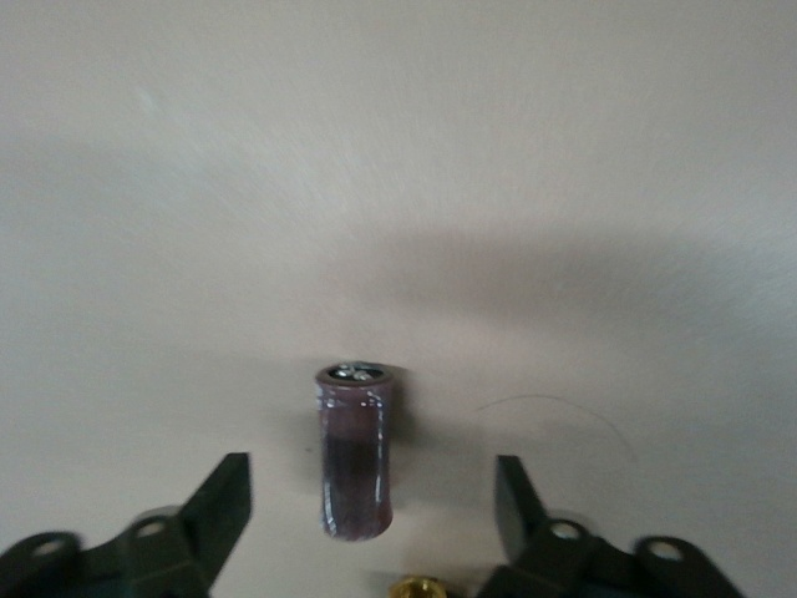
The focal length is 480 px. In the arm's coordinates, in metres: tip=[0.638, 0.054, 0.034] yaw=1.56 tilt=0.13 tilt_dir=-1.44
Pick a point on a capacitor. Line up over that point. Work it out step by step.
Capacitor: at (356, 449)
Going straight down, the gripper lands at: (380, 466)
Gap right in the image ≈ -0.007 m
Gap up in the image ≈ 0.008 m
Image right, in the arm's axes = (cos(yaw), sin(yaw)) = (cos(1.56), sin(1.56)) = (0.011, 1.000)
Image up, in the arm's axes = (-sin(yaw), cos(yaw)) = (-1.000, 0.011)
Move = gap right * image right + gap up * image up = -0.007 * (0.011, 1.000) + 0.008 * (-1.000, 0.011) = (-0.008, -0.007) m
New position = tip + move = (0.638, 0.054) + (-0.008, -0.007) = (0.630, 0.047) m
Length of the move = sqrt((-0.008)^2 + (-0.007)^2) = 0.011 m
Lined up to begin with (within 0.02 m)? 0.011 < 0.02, so yes
